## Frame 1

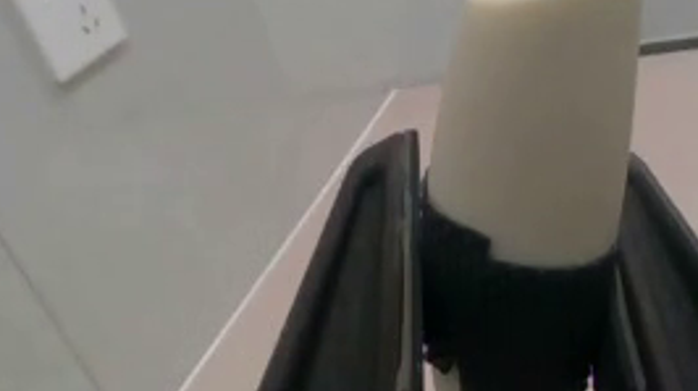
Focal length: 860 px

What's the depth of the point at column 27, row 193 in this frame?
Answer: 24.9 inches
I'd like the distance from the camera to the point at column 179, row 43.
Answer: 30.9 inches
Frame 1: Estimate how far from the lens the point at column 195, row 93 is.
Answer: 31.7 inches
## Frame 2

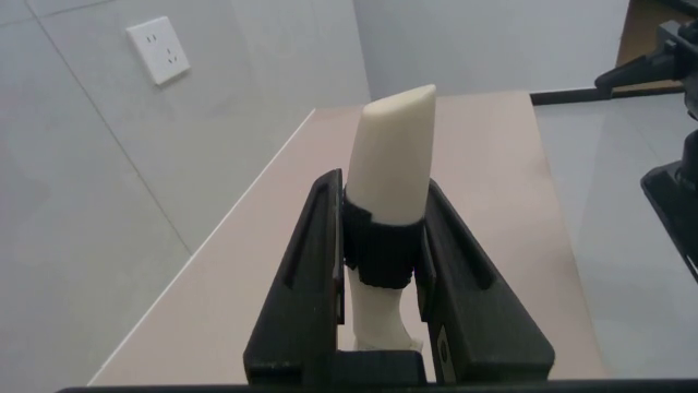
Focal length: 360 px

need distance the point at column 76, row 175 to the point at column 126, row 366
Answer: 10.5 inches
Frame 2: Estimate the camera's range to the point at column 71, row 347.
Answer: 18.0 inches
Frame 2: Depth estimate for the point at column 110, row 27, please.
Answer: 19.3 inches
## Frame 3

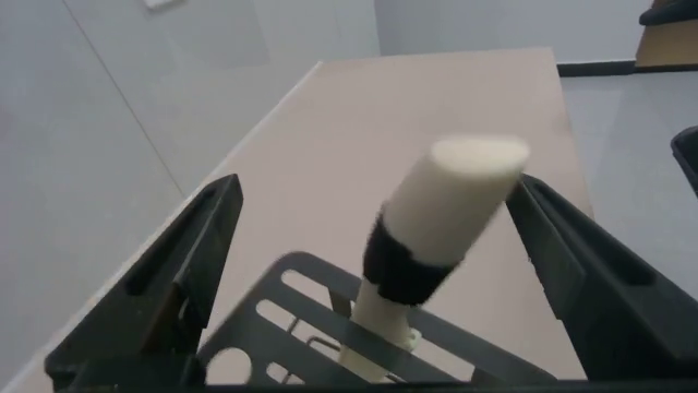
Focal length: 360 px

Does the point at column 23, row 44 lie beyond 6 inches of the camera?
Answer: yes
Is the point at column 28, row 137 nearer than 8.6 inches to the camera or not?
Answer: no
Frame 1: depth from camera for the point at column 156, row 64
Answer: 29.9 inches
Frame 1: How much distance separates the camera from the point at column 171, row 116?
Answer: 30.4 inches
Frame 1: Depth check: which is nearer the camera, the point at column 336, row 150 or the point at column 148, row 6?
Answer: the point at column 148, row 6
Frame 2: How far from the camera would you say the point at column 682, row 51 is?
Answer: 15.3 inches
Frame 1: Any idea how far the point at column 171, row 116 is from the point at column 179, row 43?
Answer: 2.7 inches
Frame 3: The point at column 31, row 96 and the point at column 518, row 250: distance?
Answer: 22.2 inches
